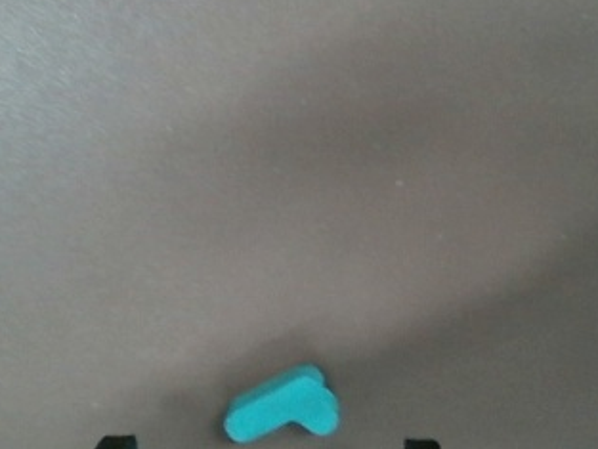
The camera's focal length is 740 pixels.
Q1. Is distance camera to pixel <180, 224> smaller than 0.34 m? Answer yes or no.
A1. Yes

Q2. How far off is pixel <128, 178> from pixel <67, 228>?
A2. Roughly 0.019 m

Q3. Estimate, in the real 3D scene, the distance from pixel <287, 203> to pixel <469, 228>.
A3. Roughly 0.044 m

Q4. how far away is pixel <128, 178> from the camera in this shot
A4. Roughly 0.175 m

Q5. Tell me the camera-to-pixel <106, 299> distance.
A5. Roughly 0.181 m

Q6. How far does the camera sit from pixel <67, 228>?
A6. Roughly 0.177 m

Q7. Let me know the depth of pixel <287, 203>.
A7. Roughly 0.176 m

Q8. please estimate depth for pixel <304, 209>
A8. Roughly 0.177 m

